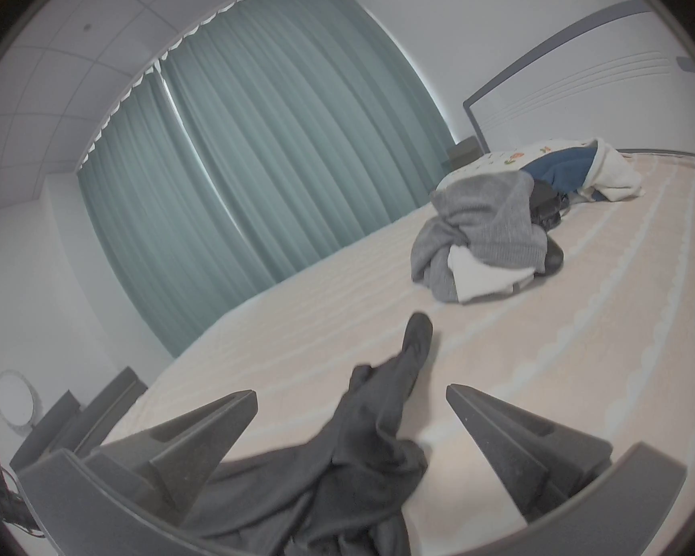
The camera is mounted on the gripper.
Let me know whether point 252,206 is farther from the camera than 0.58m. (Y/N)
Y

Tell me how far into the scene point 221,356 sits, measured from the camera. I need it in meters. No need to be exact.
0.53

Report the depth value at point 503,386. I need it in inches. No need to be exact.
5

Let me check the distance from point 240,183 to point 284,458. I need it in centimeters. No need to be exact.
162

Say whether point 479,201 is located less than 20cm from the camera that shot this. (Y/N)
N

